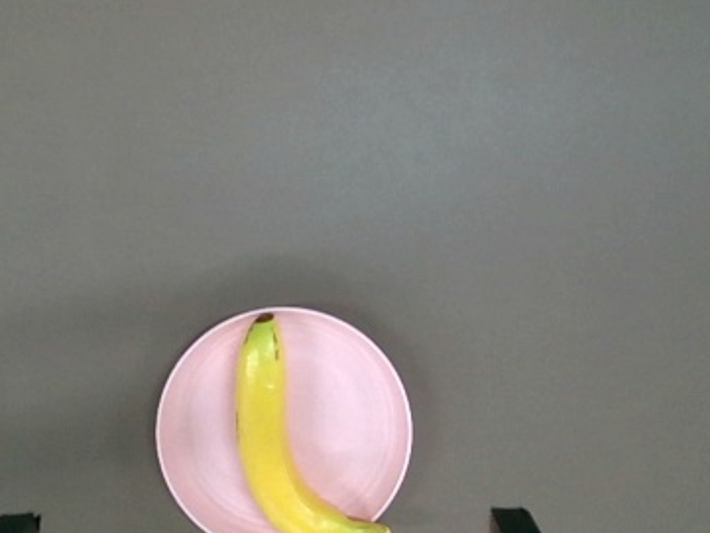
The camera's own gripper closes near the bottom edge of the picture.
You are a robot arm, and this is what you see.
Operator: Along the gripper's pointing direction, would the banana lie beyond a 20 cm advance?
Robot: yes
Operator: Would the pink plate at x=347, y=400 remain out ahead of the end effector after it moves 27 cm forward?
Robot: yes
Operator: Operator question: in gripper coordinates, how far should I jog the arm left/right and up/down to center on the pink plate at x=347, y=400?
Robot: 4.0 cm right / 11.2 cm down
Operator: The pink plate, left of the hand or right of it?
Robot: right
